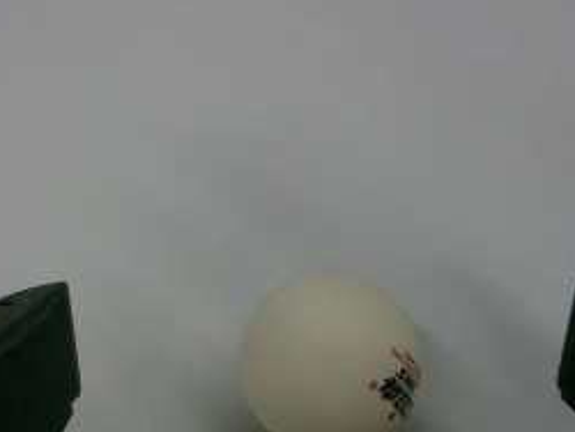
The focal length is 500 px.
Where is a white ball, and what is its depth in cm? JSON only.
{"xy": [332, 343], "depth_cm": 9.5}
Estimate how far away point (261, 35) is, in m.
0.19
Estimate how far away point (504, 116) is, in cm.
16.8
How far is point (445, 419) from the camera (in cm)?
12.4
